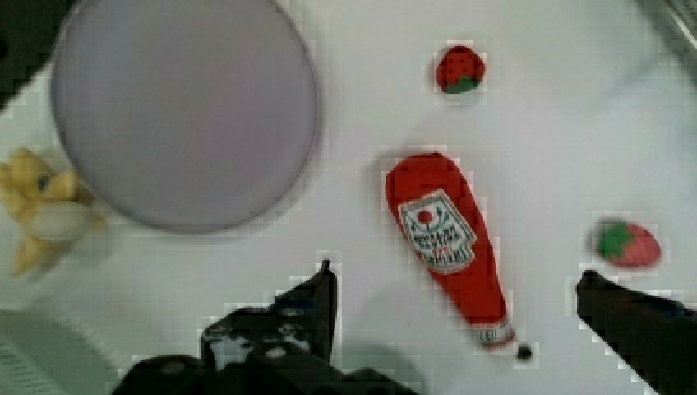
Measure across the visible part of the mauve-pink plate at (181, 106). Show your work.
True span ≈ 22.1 cm
Opposite edges: (53, 116), (319, 116)
Span in pixels = 319 - 53 = 266 px
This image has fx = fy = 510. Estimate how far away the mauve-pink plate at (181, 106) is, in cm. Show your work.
Distance = focal length * true span / span in pixels = 510 * 22.1 / 266 = 42.4 cm
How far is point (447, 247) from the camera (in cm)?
44.1
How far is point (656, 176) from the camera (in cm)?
47.8
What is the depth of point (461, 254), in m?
0.441
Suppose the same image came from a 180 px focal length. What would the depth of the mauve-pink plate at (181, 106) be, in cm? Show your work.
Distance = focal length * true span / span in pixels = 180 * 22.1 / 266 = 15.0 cm
